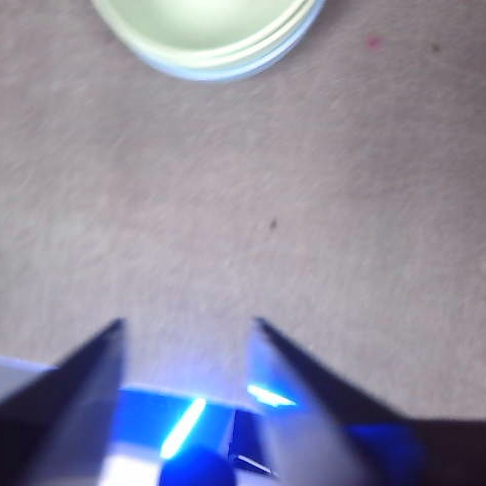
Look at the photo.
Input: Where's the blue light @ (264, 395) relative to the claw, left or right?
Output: right
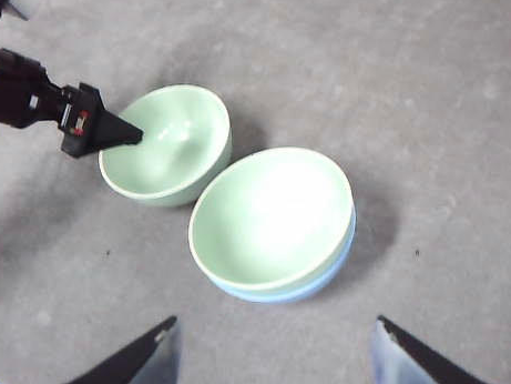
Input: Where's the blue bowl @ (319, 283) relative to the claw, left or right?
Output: right
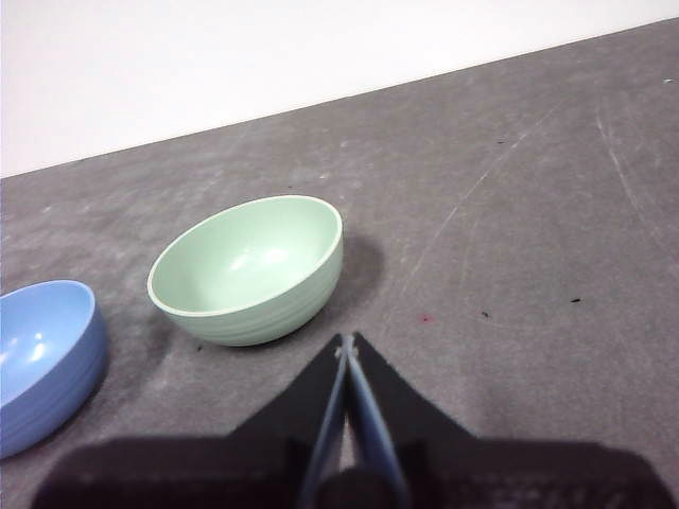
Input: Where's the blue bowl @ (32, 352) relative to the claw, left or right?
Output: left
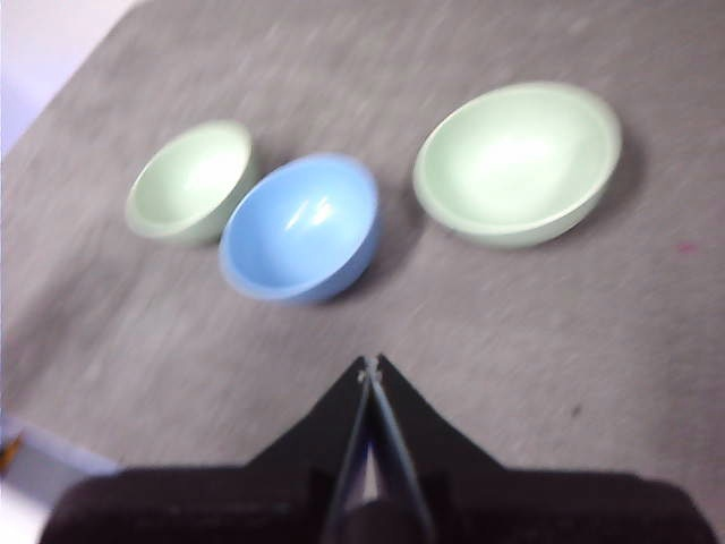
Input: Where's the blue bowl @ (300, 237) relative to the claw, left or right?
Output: left
